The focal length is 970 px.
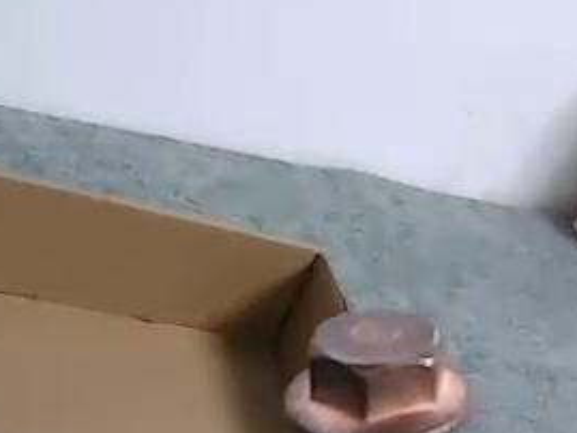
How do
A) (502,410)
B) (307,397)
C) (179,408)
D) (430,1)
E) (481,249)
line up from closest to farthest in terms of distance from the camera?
1. (307,397)
2. (179,408)
3. (502,410)
4. (430,1)
5. (481,249)

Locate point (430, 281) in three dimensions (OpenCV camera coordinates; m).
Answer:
(0.075, 0.034, 0.513)

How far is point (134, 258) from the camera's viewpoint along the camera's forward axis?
37.0 centimetres

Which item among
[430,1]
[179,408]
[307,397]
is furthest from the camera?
[430,1]

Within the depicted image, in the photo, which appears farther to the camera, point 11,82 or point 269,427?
point 11,82

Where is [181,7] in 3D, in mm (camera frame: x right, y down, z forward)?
(-49, -97, 476)

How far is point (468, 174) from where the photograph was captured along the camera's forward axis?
1.968 feet

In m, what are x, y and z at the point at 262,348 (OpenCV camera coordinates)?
(-0.011, 0.055, 0.403)

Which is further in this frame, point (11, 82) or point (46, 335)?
point (11, 82)

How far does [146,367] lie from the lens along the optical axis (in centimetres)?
36.4

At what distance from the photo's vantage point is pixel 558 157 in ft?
2.023

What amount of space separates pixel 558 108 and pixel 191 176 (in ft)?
0.776

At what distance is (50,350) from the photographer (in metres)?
0.351

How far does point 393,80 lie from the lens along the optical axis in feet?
1.766

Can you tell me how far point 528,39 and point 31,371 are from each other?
34.2cm

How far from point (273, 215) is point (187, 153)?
55 millimetres

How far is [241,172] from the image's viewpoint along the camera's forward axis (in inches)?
20.53

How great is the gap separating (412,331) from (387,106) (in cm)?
43.8

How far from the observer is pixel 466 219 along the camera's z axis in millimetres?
597

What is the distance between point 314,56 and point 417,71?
6.2cm

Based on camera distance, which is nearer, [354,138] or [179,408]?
[179,408]

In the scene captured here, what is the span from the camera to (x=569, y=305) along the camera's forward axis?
557mm

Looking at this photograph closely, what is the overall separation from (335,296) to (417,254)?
17.2 cm
